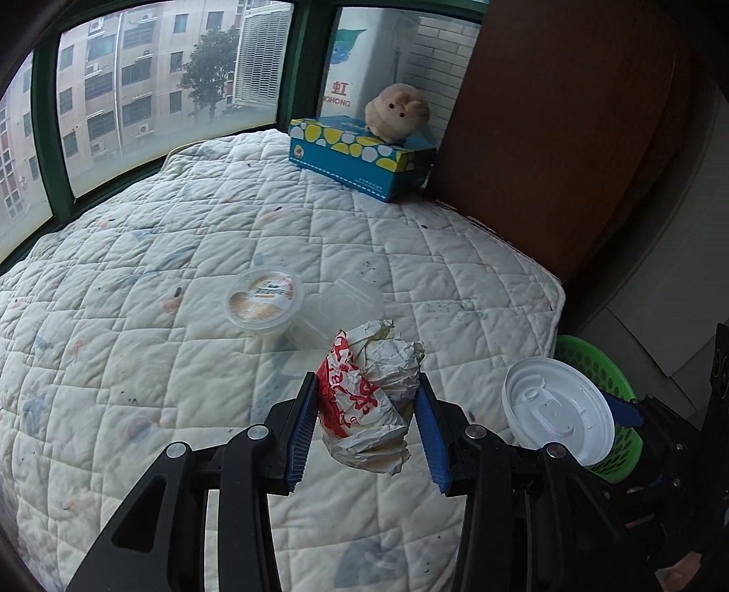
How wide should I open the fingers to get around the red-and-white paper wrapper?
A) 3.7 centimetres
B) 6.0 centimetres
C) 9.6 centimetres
A

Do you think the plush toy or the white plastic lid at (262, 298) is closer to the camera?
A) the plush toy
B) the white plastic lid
B

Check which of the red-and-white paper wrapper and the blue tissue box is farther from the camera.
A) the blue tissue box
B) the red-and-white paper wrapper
A

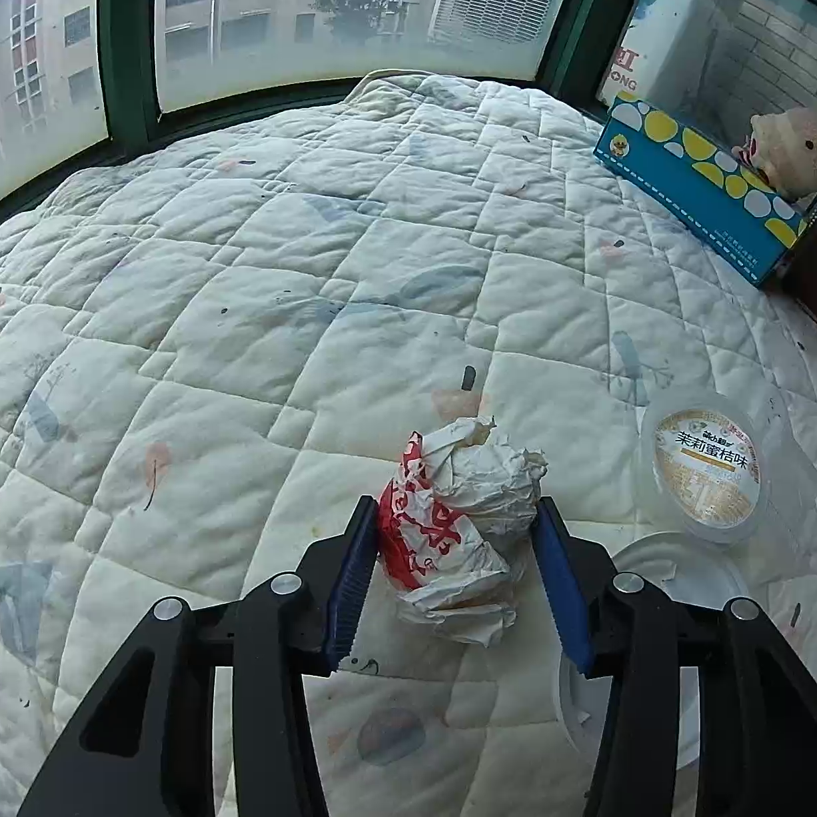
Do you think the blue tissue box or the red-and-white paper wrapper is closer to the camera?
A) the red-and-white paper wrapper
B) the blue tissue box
A

